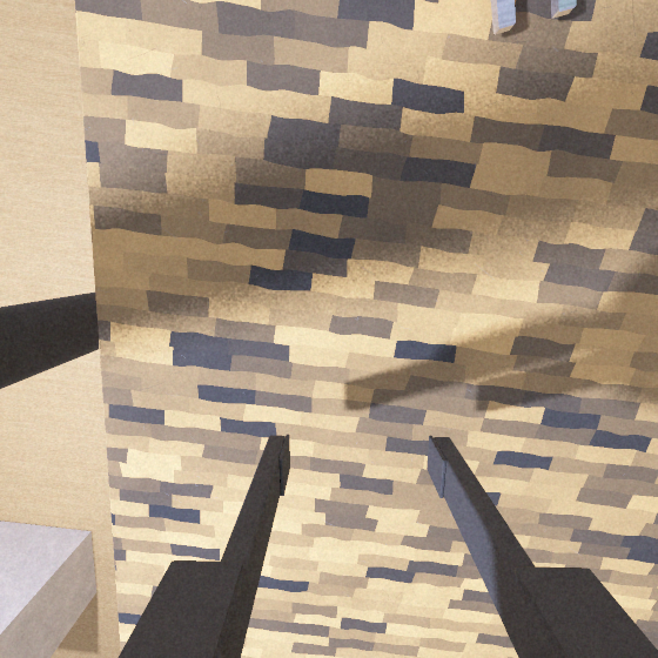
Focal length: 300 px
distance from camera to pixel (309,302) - 151 millimetres
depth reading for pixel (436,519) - 181 millimetres
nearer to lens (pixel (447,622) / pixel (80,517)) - pixel (447,622)
